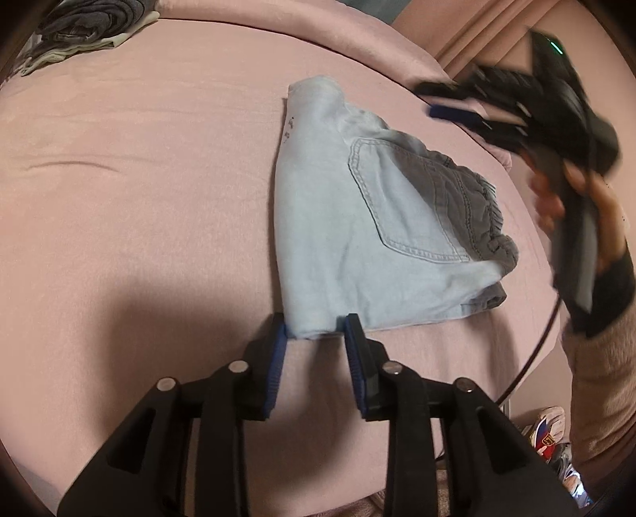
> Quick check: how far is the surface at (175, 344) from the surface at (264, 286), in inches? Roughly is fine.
2 in
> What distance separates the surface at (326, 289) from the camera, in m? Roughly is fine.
0.12 m
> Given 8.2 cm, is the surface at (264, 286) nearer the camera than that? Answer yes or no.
no
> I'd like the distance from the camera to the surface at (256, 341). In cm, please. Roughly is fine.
9 cm
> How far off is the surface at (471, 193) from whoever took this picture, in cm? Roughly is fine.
19 cm
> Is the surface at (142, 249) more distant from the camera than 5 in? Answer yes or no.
no
